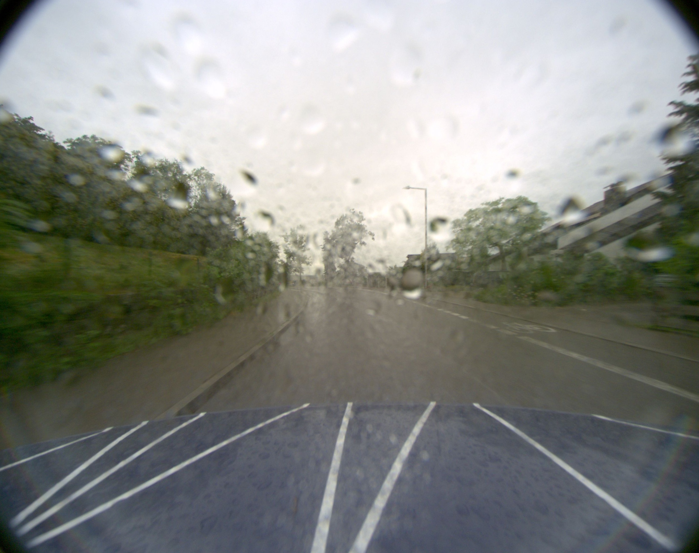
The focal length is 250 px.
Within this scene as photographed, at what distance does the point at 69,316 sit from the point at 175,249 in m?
18.7

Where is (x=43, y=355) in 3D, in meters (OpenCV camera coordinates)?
(-4.61, 1.14, 3.68)

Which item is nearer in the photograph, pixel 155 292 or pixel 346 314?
pixel 155 292

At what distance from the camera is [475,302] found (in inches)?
493

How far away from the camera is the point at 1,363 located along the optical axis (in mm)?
3252

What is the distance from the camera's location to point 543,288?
9444mm

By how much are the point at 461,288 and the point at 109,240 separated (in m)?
22.9

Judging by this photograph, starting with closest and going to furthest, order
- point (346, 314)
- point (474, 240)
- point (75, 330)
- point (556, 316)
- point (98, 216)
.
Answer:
point (75, 330), point (556, 316), point (346, 314), point (98, 216), point (474, 240)

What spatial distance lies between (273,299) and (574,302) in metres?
15.5

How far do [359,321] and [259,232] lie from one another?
1204cm

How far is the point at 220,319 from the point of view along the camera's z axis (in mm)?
8772

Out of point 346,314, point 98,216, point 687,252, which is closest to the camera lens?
point 687,252

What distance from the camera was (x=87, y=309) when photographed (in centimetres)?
434

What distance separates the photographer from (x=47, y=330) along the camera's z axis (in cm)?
379

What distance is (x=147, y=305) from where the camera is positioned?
19.2 ft

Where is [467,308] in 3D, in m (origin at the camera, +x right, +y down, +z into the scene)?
(5.09, 1.29, 10.71)

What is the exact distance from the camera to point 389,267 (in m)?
30.0

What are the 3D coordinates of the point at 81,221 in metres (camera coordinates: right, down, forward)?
(-13.02, -2.76, 11.87)

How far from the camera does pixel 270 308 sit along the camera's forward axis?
1300 cm

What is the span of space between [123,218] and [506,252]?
28.5 m

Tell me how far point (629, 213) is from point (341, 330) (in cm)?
2068

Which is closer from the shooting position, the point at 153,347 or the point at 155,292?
the point at 153,347

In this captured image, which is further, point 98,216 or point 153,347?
point 98,216
